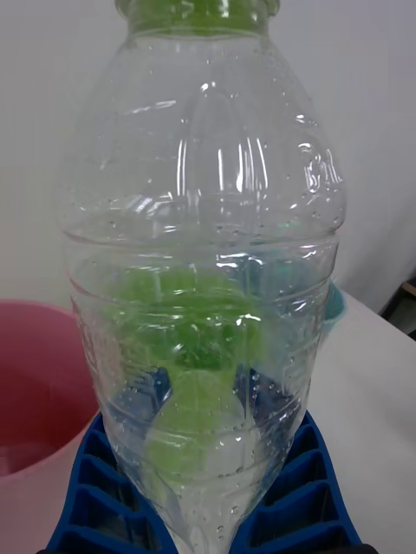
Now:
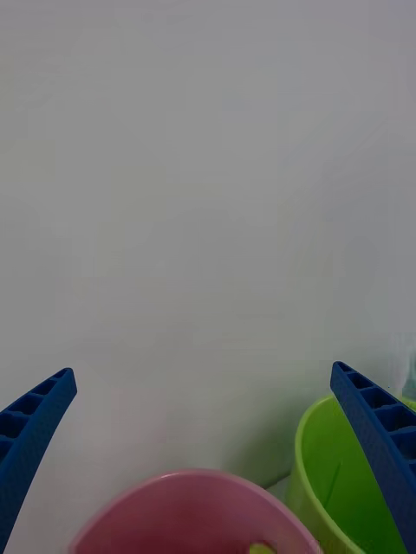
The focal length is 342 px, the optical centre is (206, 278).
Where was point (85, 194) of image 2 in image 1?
out of view
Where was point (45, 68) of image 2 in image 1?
out of view
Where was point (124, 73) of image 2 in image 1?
out of view
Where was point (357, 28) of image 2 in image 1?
out of view
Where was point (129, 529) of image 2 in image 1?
out of view
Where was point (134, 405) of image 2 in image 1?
out of view
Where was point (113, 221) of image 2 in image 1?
out of view
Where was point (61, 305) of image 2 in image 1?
out of view
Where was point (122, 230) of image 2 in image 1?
out of view
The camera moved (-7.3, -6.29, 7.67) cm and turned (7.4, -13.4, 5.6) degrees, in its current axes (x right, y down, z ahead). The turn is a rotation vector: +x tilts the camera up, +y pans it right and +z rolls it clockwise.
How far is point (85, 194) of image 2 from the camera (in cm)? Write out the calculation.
Same point in image 1: out of view, so can't triangulate
Depth by eye ≈ 24.5 cm
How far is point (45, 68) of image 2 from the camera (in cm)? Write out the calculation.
Same point in image 1: out of view, so can't triangulate
Depth by eye ≈ 21.5 cm
